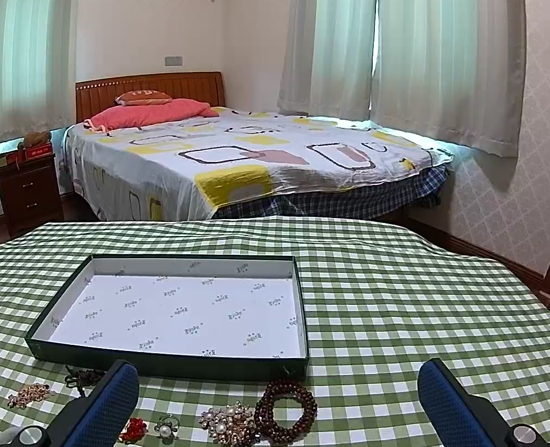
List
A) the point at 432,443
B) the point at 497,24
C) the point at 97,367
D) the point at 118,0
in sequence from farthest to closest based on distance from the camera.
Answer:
the point at 118,0, the point at 497,24, the point at 97,367, the point at 432,443

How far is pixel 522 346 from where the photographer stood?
0.36 metres

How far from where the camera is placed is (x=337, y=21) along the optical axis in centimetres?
187.8

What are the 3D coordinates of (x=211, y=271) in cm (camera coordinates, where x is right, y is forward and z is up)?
(-9.6, 50.2, -7.0)

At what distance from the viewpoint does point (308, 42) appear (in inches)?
82.00

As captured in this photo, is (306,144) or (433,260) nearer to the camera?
(433,260)

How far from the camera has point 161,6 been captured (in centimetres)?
241.4

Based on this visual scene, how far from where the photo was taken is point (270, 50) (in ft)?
8.17

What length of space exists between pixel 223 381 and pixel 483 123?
168.7 cm

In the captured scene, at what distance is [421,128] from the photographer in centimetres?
165.6

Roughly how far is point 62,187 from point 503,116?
287.2 cm

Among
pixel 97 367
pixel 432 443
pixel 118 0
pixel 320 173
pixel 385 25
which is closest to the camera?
pixel 432 443

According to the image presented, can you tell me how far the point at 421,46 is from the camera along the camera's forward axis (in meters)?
1.53

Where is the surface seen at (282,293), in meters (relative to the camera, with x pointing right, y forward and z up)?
(0.010, 0.468, -0.098)

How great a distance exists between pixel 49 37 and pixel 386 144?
8.009 feet

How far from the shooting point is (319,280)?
0.51m

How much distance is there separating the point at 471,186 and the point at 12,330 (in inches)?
76.18

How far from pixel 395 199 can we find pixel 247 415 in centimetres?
127.2

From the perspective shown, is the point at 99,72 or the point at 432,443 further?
the point at 99,72

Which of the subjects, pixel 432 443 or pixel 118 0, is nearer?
pixel 432 443

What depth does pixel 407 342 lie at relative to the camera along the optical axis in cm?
37.6

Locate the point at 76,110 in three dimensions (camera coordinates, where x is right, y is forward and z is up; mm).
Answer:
(-1504, 2178, 914)

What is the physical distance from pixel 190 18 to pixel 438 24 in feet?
7.16
